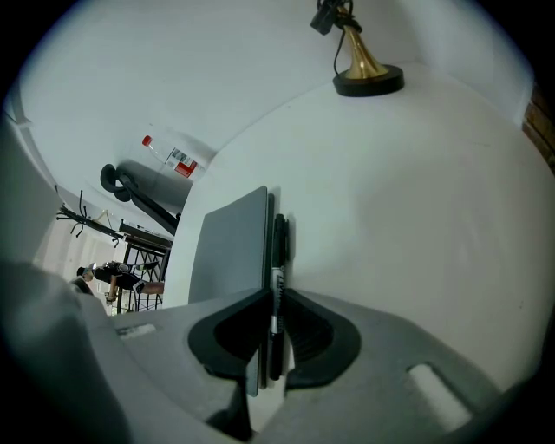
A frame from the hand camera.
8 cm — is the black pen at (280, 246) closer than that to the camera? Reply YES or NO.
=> NO.
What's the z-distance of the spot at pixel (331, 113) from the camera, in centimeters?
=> 16.6 cm.
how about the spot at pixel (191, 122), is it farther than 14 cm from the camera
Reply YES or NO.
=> YES.
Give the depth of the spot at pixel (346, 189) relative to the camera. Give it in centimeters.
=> 11.2 cm.
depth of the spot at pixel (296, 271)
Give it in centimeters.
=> 11.0 cm.
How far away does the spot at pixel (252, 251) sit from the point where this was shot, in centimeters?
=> 12.5 cm.
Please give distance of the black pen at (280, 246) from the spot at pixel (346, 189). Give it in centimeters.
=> 8.2 cm.
